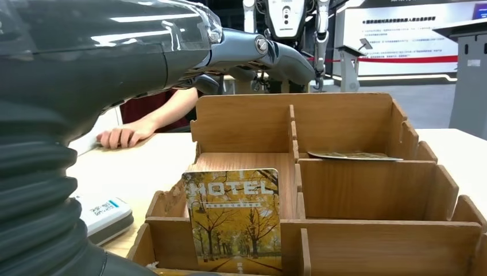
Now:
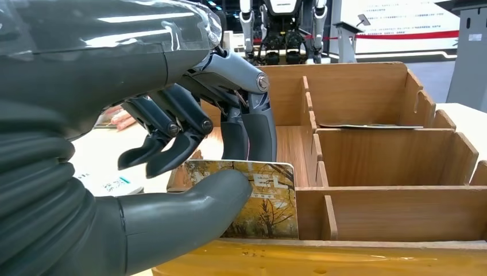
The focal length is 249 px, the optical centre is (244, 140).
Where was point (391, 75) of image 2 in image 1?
[377, 105]
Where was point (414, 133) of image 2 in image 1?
[395, 165]
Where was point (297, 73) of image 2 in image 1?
[285, 101]
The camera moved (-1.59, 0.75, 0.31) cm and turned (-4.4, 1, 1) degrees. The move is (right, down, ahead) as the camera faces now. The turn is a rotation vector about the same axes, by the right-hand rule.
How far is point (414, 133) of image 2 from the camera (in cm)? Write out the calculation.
Match in image 1: (395, 165)
Lens distortion: small
Without the rotation = (395, 165) rotated by (4.4, -1, -1) degrees = (389, 143)
Shift in x = 389 - 414 = -25 px
Pixels from centre = 389 - 244 = 145 px
Depth = (focal length · move right - pixels from centre · move ahead) / shift = (249 · (-1.59) - 145 · 0.31) / (-25) = (-395.91 - 44.95) / (-25) = -440.86 / (-25) = 17.6 cm
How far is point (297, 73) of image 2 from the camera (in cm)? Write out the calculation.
Match in image 1: (285, 101)
Lens distortion: small
Without the rotation = (285, 101) rotated by (4.4, -1, -1) degrees = (280, 81)
Shift in x = 280 - 297 = -17 px
Pixels from centre = 280 - 244 = 36 px
Depth = (focal length · move right - pixels from centre · move ahead) / shift = (249 · (-1.59) - 36 · 0.31) / (-17) = (-395.91 - 11.16) / (-17) = -407.07 / (-17) = 23.9 cm
